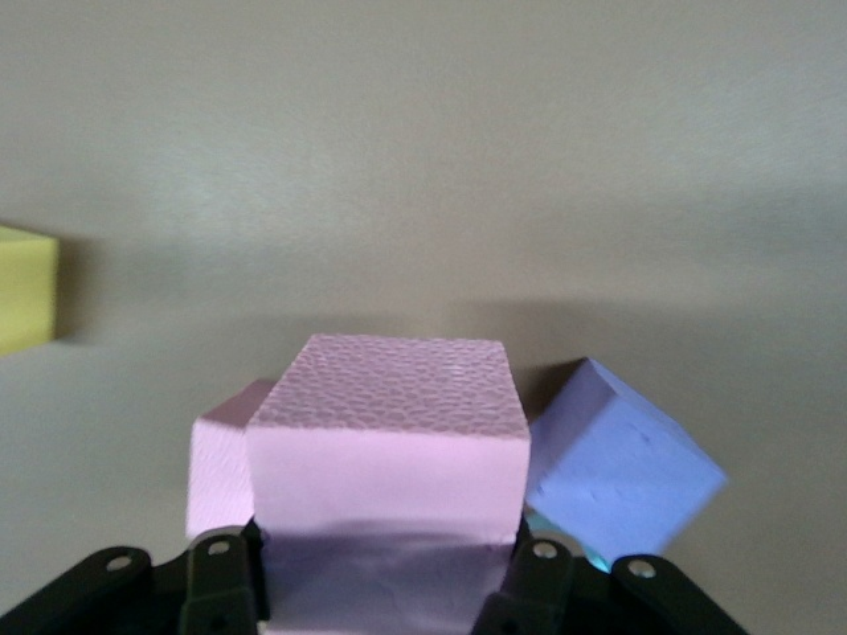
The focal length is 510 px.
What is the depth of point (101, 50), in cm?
26.1
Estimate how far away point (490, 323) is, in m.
0.267
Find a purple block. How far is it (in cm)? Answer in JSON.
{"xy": [622, 479], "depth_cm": 21.4}
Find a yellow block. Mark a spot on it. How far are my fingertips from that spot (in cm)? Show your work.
Where the fingertips would meet: at (395, 517), depth: about 16.4 cm
Yellow block: at (28, 254), depth: about 27.2 cm
Ahead = object depth - fingertip depth = 27.2 - 16.4 = 10.8 cm
Right of the fingertips: about -20.4 cm
Down from the fingertips: about -9.9 cm
Straight-line distance = sqrt(ahead^2 + right^2 + down^2) = sqrt(10.8^2 + (-20.4)^2 + (-9.9)^2) = 25.1 cm
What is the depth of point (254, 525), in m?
0.123
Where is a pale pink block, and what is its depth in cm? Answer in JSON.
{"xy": [219, 472], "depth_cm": 23.4}
